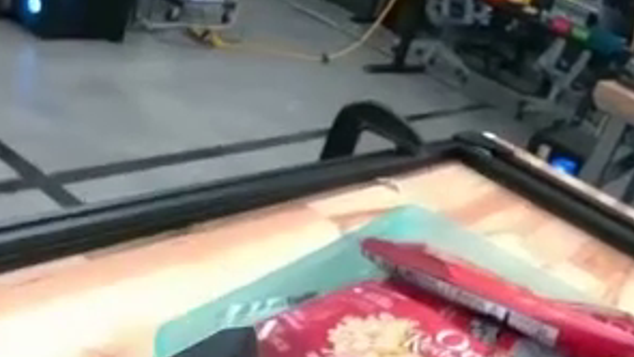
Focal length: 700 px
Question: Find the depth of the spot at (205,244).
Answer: Close to 47.5 centimeters.

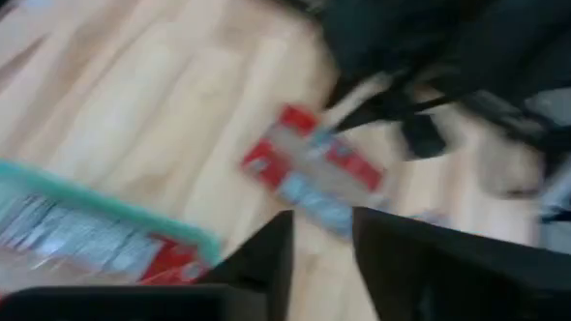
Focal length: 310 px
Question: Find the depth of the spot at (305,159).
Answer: Close to 36.3 centimeters.

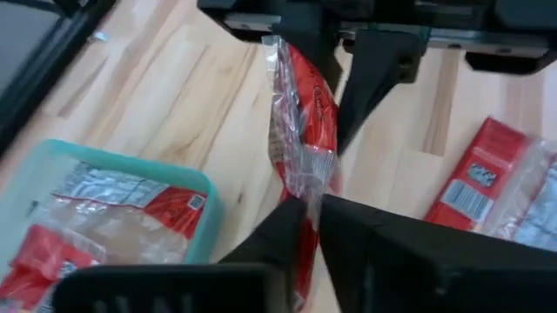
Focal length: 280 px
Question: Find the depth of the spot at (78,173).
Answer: Close to 26.7 centimeters.

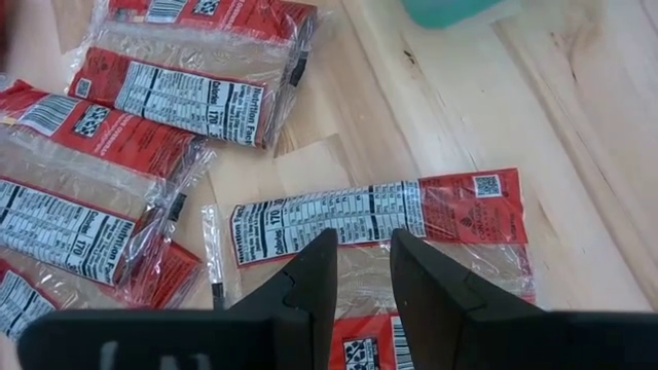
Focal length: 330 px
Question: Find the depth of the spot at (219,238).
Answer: Close to 19.9 centimeters.

